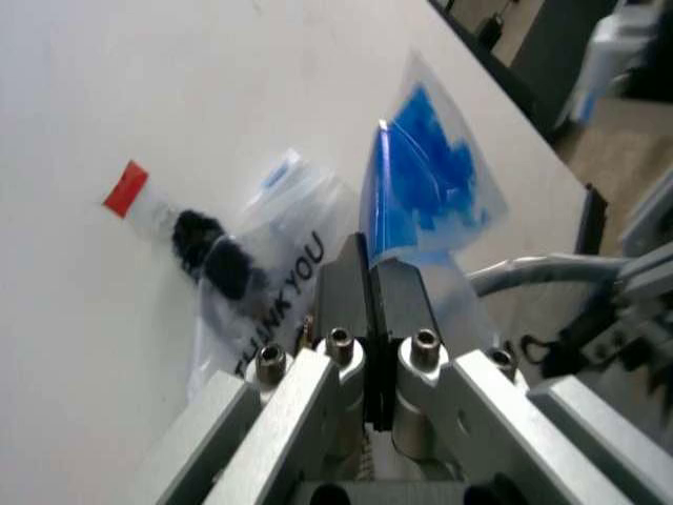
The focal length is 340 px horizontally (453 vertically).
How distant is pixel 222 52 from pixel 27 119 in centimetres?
22.4

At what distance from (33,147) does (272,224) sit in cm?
26.4

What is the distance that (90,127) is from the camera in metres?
0.385

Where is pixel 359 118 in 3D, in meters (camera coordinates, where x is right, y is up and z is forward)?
(0.036, 0.156, 0.514)

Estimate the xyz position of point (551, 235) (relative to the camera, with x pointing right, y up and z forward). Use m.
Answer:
(0.396, 0.029, 0.619)

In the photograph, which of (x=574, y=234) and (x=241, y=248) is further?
(x=574, y=234)

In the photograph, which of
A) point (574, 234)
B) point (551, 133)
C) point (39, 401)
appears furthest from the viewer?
point (551, 133)

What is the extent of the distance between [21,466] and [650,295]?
1.583ft

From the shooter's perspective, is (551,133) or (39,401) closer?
(39,401)

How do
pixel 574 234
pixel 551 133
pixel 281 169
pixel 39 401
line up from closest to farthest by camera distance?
pixel 39 401, pixel 281 169, pixel 574 234, pixel 551 133

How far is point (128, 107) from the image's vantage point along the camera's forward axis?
40.3cm

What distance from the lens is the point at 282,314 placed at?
416 mm

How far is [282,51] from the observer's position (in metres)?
0.487

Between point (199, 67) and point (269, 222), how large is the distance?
0.193 m

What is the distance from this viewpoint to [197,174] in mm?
418

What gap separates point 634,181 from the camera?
25.23 inches

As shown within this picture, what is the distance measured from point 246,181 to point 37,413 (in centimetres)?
28.0

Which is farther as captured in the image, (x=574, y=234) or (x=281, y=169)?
(x=574, y=234)

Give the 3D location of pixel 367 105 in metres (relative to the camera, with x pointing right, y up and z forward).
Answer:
(0.050, 0.173, 0.523)

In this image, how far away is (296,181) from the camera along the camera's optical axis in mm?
396

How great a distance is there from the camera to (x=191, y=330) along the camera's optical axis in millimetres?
389

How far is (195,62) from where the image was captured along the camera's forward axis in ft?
1.443

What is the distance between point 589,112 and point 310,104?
15.92 inches
